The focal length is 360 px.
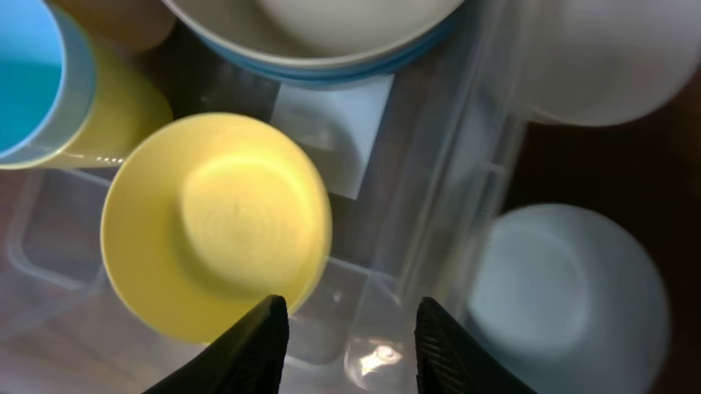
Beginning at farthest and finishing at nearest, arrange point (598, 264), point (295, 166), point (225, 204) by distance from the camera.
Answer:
point (598, 264)
point (225, 204)
point (295, 166)

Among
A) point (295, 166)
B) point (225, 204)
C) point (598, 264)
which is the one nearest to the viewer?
point (295, 166)

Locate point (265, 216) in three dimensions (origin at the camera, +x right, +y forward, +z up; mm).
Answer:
(-46, 201, -12)

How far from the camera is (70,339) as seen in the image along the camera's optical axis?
0.245 meters

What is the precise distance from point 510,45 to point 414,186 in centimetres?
11.7

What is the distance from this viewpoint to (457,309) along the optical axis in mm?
237

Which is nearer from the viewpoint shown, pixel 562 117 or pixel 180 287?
pixel 180 287

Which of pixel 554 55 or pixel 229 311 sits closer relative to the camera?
pixel 229 311

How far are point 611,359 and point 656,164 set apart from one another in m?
0.133

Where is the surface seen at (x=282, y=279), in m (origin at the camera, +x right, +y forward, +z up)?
(-0.036, 0.197, -0.047)

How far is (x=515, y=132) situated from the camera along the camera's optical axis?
241 millimetres

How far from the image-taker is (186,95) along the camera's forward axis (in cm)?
24.5

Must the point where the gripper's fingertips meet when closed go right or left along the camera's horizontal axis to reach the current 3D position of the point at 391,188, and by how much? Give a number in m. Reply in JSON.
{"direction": "right", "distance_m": 0.030}

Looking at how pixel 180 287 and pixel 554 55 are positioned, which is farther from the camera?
pixel 554 55

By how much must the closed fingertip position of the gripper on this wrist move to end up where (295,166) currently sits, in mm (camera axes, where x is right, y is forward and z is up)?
(-26, 87, 50)

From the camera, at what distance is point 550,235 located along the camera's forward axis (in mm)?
236

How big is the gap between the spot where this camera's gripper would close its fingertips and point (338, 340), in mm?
158

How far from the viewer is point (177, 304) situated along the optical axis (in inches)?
7.26

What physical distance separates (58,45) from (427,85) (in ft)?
0.656

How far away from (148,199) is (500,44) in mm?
240

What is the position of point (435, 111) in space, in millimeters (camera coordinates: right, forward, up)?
(60, 242, 58)

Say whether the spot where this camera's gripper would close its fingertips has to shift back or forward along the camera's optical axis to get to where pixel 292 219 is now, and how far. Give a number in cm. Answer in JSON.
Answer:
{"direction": "forward", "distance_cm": 10.3}

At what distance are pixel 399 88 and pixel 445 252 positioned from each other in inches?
4.55

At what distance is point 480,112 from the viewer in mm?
242

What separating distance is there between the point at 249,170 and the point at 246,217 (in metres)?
0.027

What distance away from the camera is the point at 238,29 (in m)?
0.186

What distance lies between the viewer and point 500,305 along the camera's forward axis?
0.236 metres
